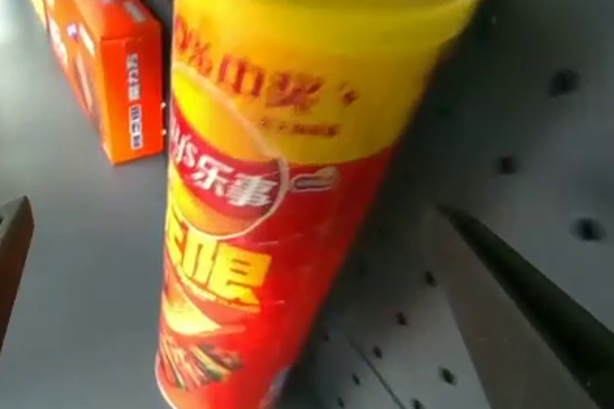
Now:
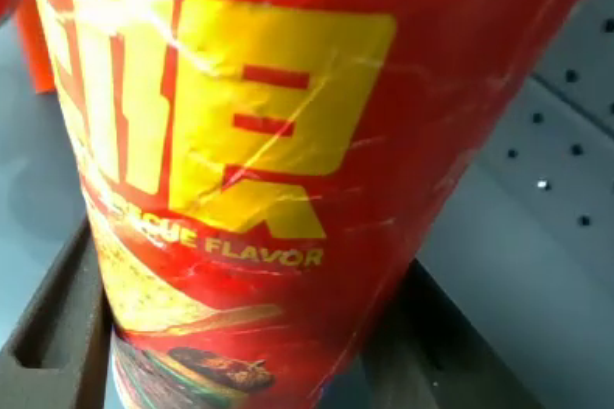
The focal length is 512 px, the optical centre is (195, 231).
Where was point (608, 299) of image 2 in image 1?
out of view
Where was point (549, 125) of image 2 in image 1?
hidden
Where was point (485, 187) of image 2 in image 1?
hidden
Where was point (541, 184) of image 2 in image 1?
hidden
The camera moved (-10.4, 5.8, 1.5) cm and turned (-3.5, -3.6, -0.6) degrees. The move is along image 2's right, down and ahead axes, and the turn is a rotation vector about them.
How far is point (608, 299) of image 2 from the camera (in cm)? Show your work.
Match in image 1: out of view, so can't triangulate
Depth by eye ≈ 24.2 cm
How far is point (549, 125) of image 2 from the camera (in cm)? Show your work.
Match in image 1: hidden, so can't triangulate
Depth by eye ≈ 25.1 cm
